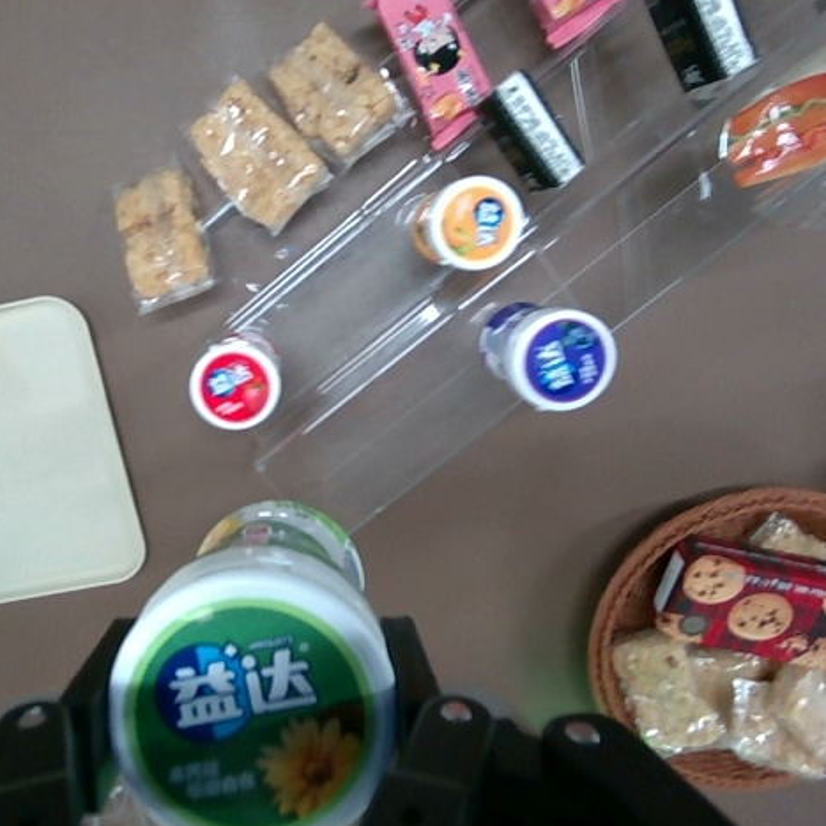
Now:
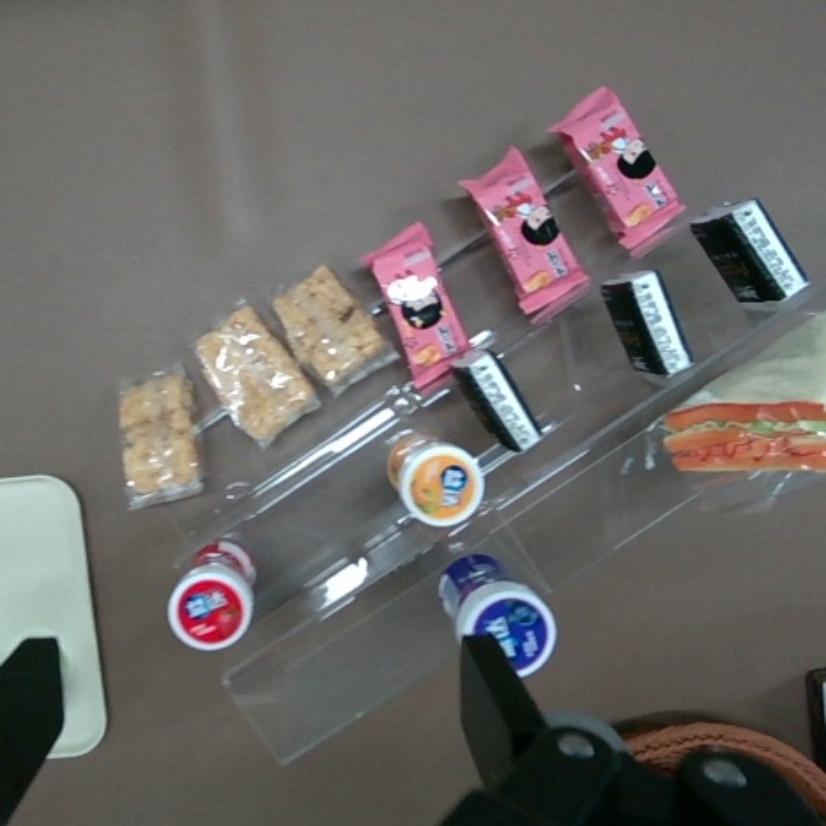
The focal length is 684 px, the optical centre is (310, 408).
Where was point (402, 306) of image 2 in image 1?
[414, 51]
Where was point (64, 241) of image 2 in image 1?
[29, 29]
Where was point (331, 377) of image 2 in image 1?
[341, 146]
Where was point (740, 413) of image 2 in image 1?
[822, 86]
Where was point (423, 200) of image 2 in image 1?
out of view
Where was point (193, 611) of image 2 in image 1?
[217, 388]
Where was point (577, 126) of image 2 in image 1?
out of view
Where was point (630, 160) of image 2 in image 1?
out of view
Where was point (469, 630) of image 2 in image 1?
[518, 365]
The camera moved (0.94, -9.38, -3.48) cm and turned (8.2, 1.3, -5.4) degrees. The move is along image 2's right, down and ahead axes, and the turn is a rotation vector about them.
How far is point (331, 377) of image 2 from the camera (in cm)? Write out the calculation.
In image 1: (341, 146)
Lens distortion: small
With the camera's turn undone = (341, 146) rotated by (-8.2, -1.3, 5.4) degrees = (343, 256)
Shift in y = 256 − 377 = -121 px
Pixels from centre = 256 − 408 = -152 px
Depth = (focal length × move down − pixels from centre × move ahead) / shift = (684 × (-9.38) − (-152) × (-3.48)) / (-121) = (-6415.92 − 528.96) / (-121) = -6944.88 / (-121) = 57.4 cm
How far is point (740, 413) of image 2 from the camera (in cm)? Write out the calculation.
In image 1: (822, 86)
Lens distortion: small
With the camera's turn undone = (822, 86) rotated by (-8.2, -1.3, 5.4) degrees = (796, 247)
Shift in y = 247 − 413 = -166 px
Pixels from centre = 247 − 408 = -161 px
Depth = (focal length × move down − pixels from centre × move ahead) / shift = (684 × (-9.38) − (-161) × (-3.48)) / (-166) = (-6415.92 − 560.28) / (-166) = -6976.2 / (-166) = 42.0 cm
